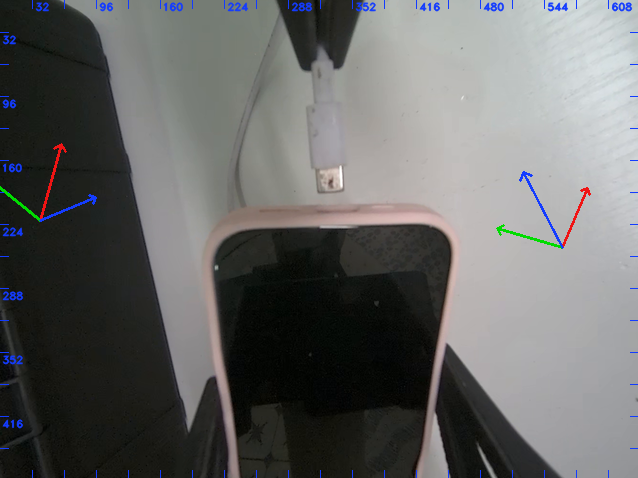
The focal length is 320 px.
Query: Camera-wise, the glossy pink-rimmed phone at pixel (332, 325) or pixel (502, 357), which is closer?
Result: The glossy pink-rimmed phone at pixel (332, 325) is closest.
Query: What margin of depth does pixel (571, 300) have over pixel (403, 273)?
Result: 69 millimetres more distance.
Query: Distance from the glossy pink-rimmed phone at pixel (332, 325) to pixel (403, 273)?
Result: Approximately 24 millimetres.
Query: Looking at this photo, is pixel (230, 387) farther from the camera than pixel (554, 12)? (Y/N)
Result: N
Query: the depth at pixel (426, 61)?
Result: I'd say 168 millimetres.
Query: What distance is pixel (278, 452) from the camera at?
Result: Approximately 102 millimetres.
